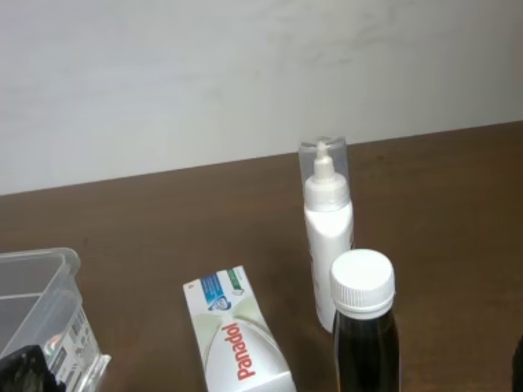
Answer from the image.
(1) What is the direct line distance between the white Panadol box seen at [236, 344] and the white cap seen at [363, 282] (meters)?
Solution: 0.127 metres
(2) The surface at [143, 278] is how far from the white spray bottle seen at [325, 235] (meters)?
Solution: 0.218 metres
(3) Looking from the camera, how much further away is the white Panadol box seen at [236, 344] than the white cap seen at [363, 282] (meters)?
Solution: 0.093 metres
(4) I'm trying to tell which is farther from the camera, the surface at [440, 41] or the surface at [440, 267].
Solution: The surface at [440, 41]
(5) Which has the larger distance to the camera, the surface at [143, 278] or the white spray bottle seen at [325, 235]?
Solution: The surface at [143, 278]
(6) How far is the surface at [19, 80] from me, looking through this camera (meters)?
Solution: 0.599 metres
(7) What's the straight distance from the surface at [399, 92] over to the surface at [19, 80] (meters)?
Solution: 0.507 metres
